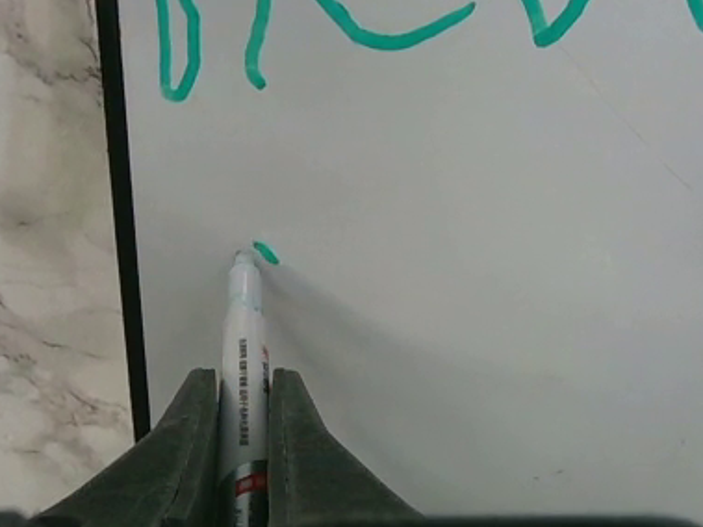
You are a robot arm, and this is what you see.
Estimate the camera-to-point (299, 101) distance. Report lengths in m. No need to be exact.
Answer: about 0.17 m
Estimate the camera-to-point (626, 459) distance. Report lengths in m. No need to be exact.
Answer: about 0.20 m
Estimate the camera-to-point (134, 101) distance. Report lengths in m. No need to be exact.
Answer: about 0.18 m
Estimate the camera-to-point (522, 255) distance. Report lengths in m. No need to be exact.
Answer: about 0.18 m
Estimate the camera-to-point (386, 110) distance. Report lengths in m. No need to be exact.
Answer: about 0.17 m
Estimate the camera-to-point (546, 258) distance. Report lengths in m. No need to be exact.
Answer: about 0.18 m
